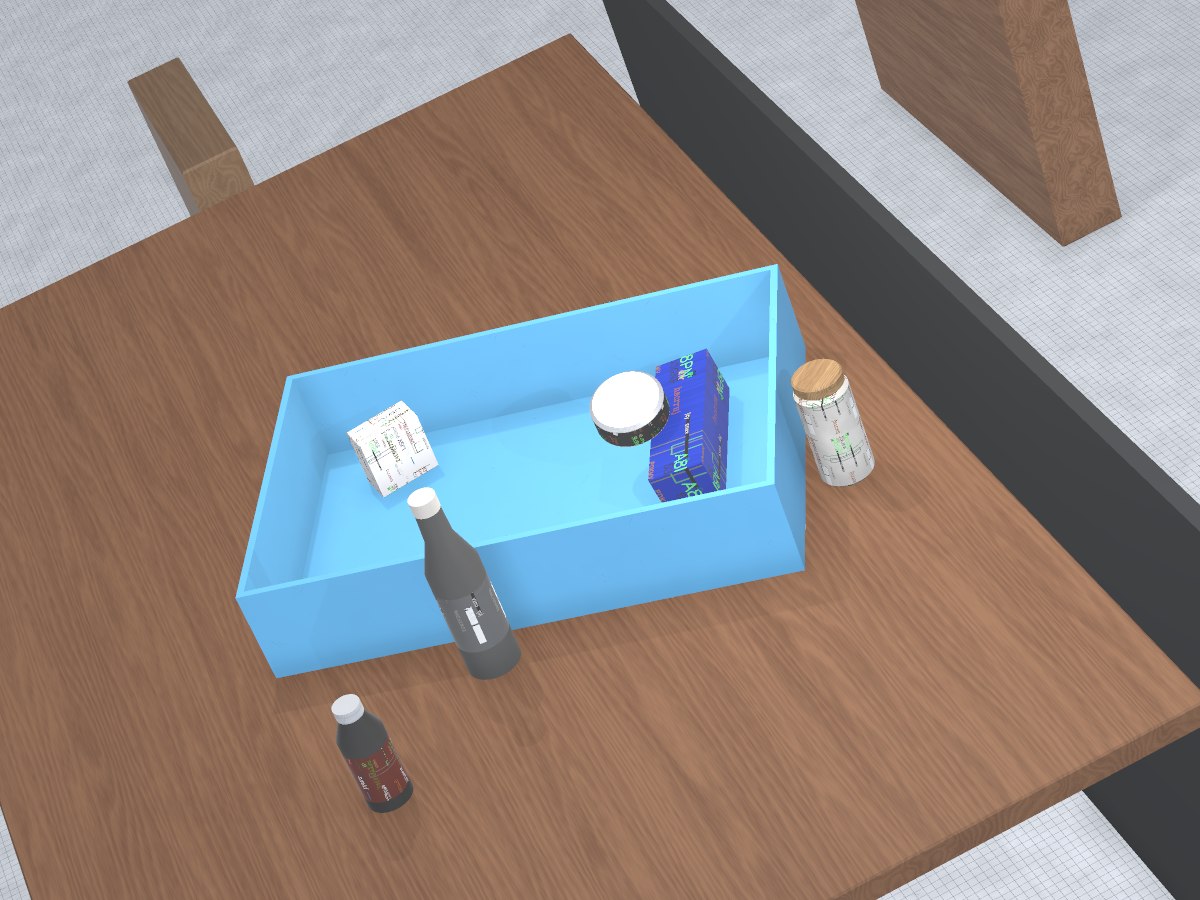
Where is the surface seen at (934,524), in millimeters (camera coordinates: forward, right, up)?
(3117, 351, -78)

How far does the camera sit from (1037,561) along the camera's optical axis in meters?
3.021

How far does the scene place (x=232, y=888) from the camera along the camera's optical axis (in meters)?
3.013

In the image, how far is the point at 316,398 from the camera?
351.5 cm

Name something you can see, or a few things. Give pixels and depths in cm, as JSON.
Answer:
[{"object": "can", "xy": [629, 408], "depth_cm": 326.8}, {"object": "jar", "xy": [832, 423], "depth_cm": 315.4}]

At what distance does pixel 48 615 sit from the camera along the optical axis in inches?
137.45

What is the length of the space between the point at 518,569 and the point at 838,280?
73.6 centimetres

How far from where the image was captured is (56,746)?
10.791ft

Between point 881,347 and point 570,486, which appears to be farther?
point 881,347

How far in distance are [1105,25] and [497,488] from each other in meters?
2.156

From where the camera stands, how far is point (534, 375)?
3476 mm

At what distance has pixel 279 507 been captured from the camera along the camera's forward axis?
3.362 meters

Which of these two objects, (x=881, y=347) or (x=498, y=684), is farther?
(x=881, y=347)

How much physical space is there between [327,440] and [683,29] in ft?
2.472

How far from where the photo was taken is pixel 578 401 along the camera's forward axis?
3490 millimetres

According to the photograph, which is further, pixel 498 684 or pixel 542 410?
pixel 542 410

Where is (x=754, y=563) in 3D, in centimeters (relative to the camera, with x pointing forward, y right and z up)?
(312.3, 16.2, -11.9)

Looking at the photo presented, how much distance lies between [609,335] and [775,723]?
0.649 metres
